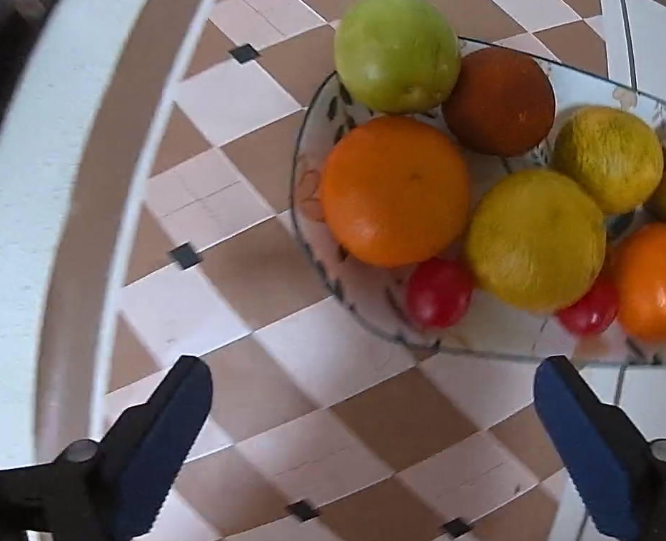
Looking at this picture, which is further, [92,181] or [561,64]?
[92,181]

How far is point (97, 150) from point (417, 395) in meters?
0.23

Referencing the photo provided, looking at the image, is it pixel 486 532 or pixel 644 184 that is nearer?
pixel 644 184

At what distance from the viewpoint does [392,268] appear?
209 millimetres

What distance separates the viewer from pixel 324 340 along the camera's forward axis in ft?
0.71

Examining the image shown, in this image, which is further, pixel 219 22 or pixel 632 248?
pixel 219 22

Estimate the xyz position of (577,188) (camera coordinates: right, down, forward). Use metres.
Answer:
(0.101, -0.033, 0.158)

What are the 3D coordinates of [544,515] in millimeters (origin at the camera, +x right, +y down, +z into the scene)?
(118, 146, 205)

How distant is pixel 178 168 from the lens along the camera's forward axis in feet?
0.74

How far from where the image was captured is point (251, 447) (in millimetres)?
212

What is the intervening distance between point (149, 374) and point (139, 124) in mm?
140

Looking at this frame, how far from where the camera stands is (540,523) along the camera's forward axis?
20.4 cm

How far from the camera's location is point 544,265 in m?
0.15

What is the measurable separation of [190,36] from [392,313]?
7.99 inches

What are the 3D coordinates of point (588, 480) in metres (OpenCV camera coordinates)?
(0.055, 0.048, 0.077)

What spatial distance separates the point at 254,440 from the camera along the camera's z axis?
212mm

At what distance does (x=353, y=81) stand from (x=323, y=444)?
172mm

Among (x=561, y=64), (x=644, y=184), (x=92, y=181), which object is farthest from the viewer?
(x=92, y=181)

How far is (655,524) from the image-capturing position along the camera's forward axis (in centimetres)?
4.9

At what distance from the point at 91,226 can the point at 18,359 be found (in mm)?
100

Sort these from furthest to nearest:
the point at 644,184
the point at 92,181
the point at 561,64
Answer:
the point at 92,181
the point at 561,64
the point at 644,184

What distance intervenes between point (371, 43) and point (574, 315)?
152mm

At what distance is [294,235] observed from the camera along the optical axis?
221 mm
